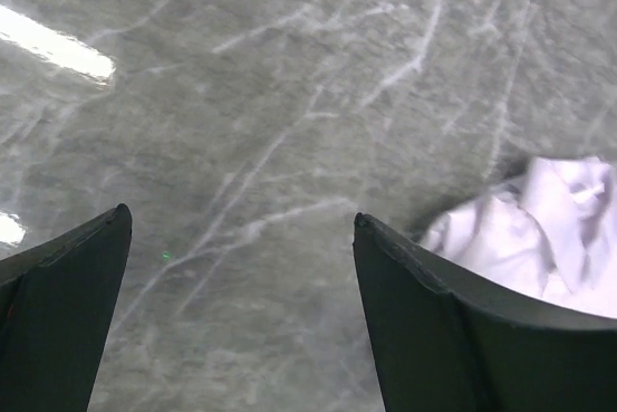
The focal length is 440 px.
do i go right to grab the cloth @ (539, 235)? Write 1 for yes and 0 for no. 1
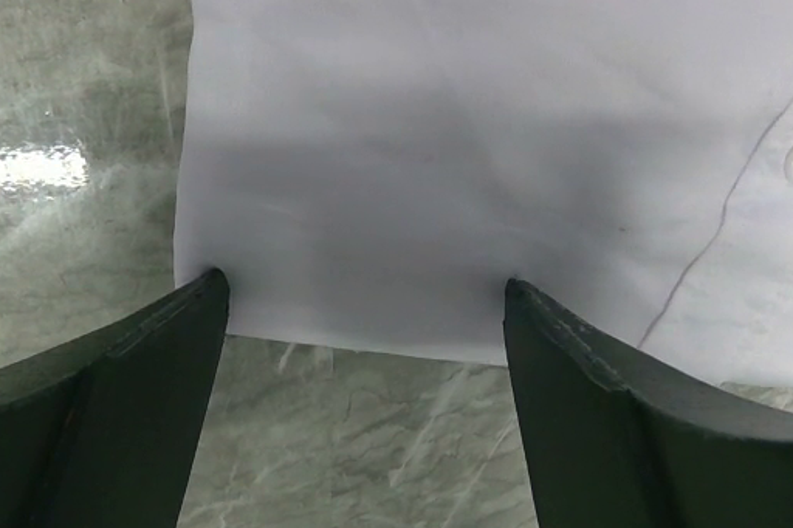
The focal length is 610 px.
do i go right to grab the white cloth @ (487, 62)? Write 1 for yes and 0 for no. 1
